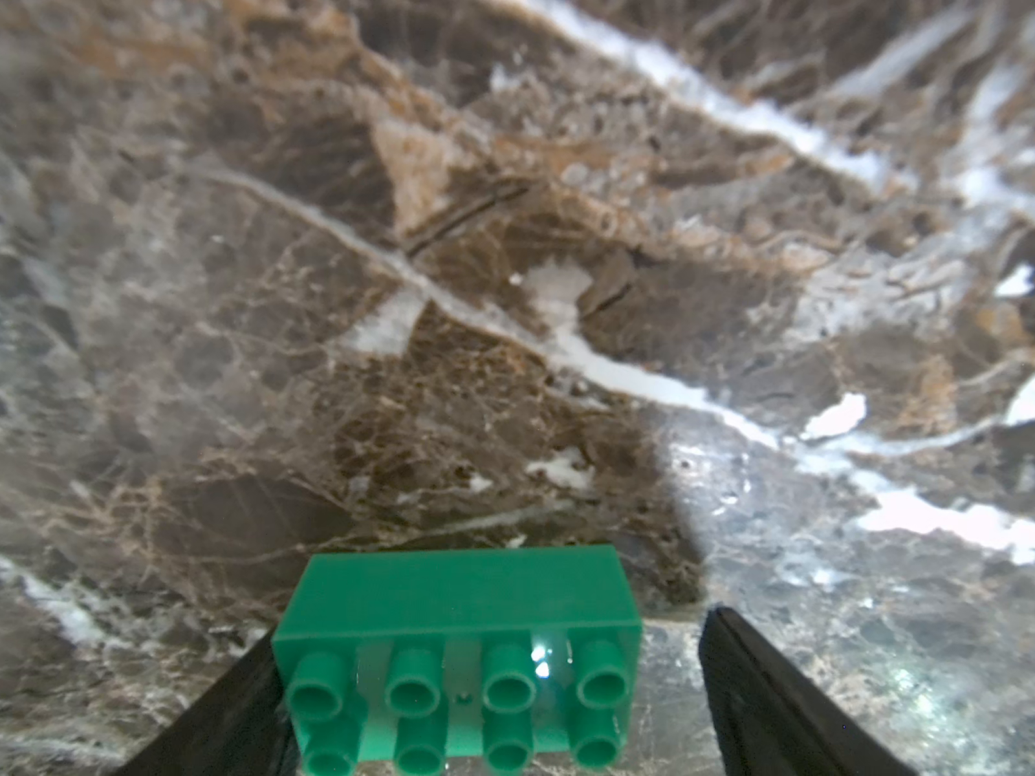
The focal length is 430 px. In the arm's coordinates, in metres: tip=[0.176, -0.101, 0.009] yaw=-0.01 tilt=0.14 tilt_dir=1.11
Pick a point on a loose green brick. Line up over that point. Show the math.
Loose green brick: at (464, 608)
Spot straight below the gripper: (507, 634)
Error right in the image ~ -0.008 m
Error up in the image ~ 0.022 m
Image right, in the arm's axes = (cos(yaw), sin(yaw)) = (cos(-0.01), sin(-0.01)) = (1.000, -0.010)
Image up, in the arm's axes = (-sin(yaw), cos(yaw)) = (0.010, 1.000)
Move = error right * image right + error up * image up = -0.008 * (1.000, -0.010) + 0.022 * (0.010, 1.000) = (-0.008, 0.022) m
New position = tip + move = (0.176, -0.101) + (-0.008, 0.022) = (0.168, -0.079) m
Distance to move = sqrt((-0.008)**2 + 0.022**2) = 0.023 m
Lined up before the move (within 0.02 m)? 0.023 >= 0.02, so no
